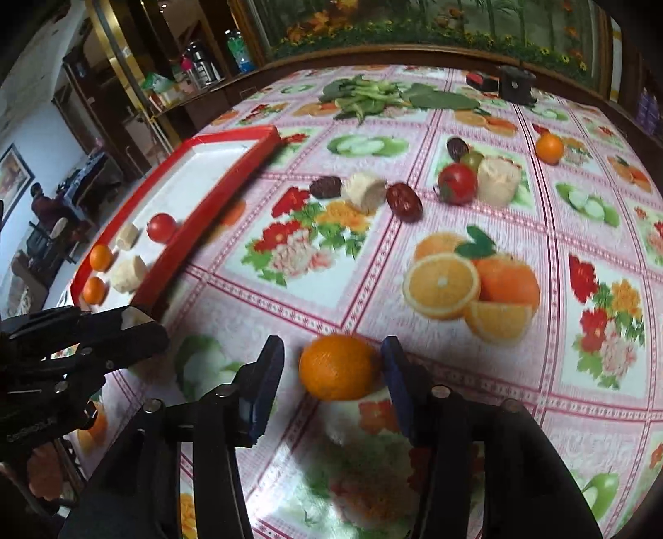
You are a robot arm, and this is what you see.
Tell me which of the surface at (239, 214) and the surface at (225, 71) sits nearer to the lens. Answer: surface at (239, 214)
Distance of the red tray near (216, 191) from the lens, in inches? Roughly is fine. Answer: 8
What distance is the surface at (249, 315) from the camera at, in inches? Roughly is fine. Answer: 6
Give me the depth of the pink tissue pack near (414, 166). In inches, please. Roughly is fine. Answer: not visible
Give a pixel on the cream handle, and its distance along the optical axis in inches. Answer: no cream handle in this image
